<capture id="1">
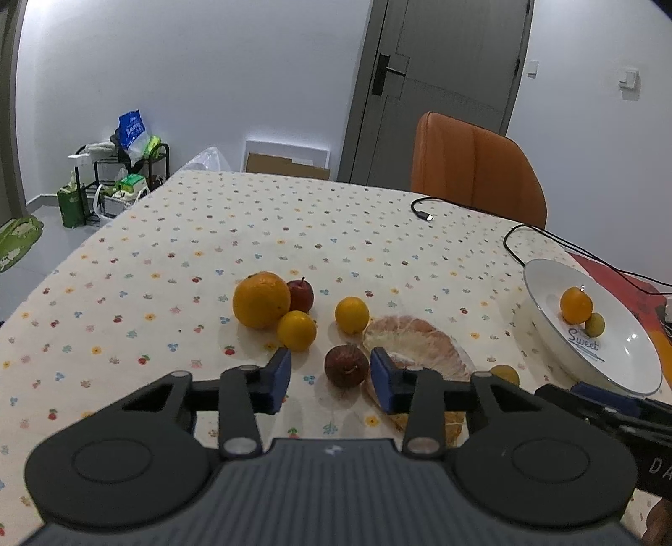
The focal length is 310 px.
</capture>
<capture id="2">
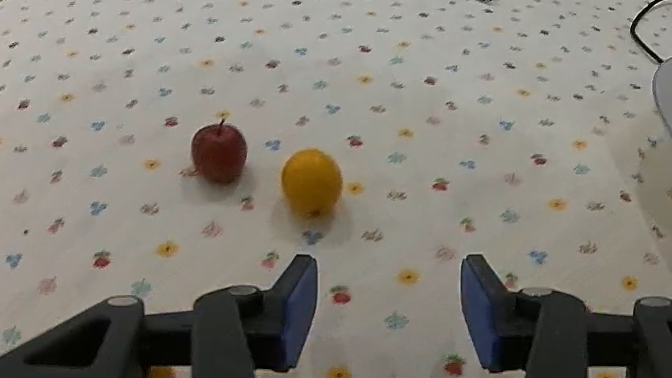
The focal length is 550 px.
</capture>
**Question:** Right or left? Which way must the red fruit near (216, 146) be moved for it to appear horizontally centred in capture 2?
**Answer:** right

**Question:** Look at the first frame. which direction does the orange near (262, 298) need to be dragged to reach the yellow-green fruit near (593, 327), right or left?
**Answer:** right

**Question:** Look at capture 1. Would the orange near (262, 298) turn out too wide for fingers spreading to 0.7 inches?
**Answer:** yes

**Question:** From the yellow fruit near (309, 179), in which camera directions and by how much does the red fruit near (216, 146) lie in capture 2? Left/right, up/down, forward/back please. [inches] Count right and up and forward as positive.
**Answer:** (-1.6, 0.5, 0.3)

